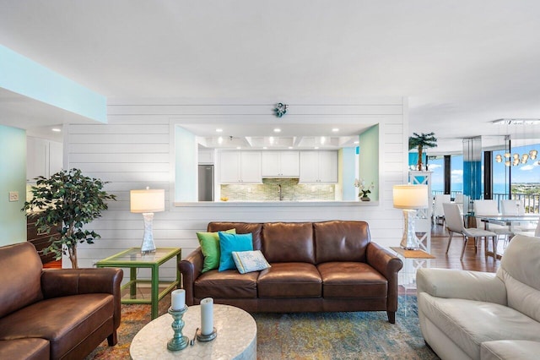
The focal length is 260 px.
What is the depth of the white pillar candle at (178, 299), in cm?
161.8
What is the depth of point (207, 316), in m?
1.682
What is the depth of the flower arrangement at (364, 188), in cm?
382.4
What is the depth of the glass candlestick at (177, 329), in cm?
161.0
